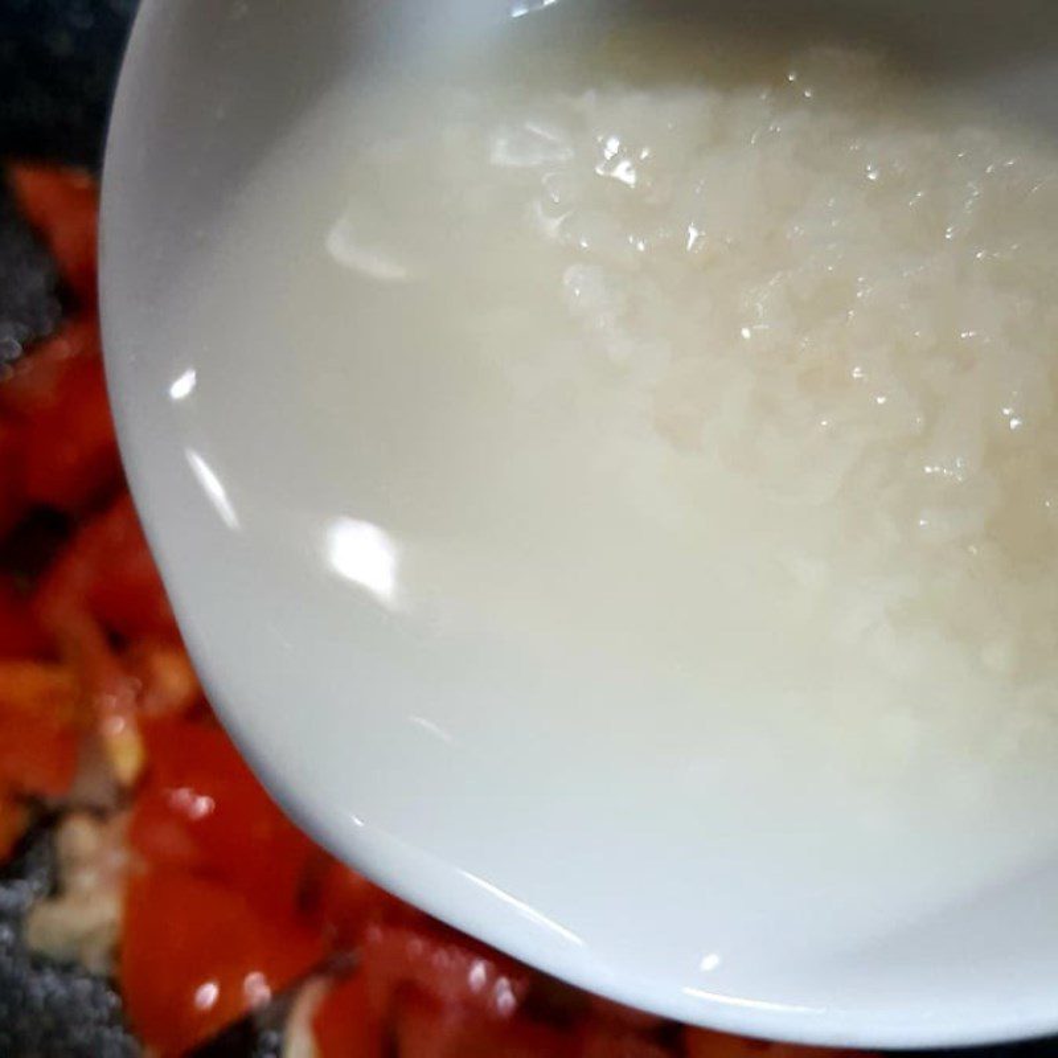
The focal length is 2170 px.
Need depth of the chopped tomato piece at (216, 817) from the camera.
Around 246 mm.
Quick one: depth of the point at (363, 332)?
Around 198 mm.
How far would I have to move to get from the chopped tomato piece at (216, 817) to the point at (935, 3) in a straight line?
Around 119 mm.
The point at (363, 332) from the point at (370, 704), distance?
Around 34 mm.
What depth would a depth sensor at the camera report for the point at (316, 631)?
Around 195 mm.
How far does the point at (370, 704) lie from the point of view of this shot?
Around 195 mm.
Depth to the point at (935, 3), please.
Around 200 mm.
